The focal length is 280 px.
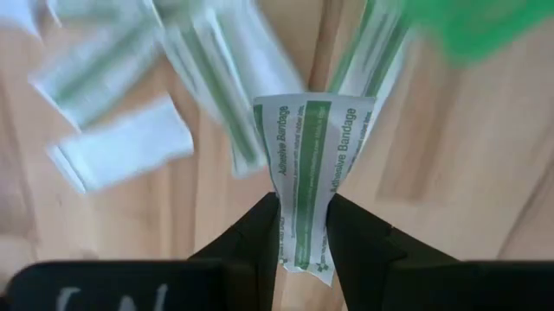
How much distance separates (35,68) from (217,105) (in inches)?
3.96

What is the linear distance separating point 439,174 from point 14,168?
0.263 meters

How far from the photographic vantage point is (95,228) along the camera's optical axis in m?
0.191

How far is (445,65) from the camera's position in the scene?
144 millimetres

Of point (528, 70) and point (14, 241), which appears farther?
point (14, 241)

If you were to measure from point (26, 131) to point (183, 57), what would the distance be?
0.111 m

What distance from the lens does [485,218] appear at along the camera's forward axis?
0.179 m

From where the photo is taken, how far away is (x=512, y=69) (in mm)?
143

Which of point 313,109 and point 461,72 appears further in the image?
point 461,72

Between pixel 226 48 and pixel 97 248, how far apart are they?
0.169 meters

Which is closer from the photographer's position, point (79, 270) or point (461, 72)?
point (79, 270)

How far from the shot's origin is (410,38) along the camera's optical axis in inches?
5.45

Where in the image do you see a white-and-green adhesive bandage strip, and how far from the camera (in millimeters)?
[309,148], 92 millimeters

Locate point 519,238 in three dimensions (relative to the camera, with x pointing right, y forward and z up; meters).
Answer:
(0.159, 0.184, -0.053)

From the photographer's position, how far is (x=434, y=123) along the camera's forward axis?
0.155 metres

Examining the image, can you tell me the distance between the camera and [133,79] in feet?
0.498

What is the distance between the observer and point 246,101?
0.151 meters

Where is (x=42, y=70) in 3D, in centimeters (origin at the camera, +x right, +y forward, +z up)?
(-12.9, 15.1, 4.8)
